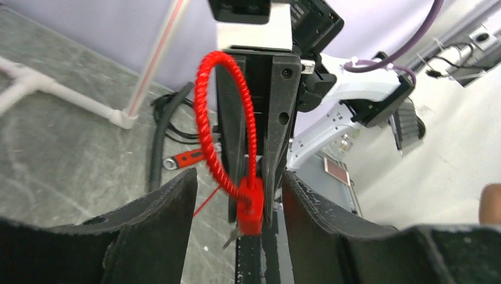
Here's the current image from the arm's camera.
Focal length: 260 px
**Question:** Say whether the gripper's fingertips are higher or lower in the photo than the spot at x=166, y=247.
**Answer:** higher

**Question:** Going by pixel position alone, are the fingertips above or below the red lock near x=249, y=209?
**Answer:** above

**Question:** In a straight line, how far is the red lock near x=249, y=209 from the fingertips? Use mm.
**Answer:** 38 millimeters

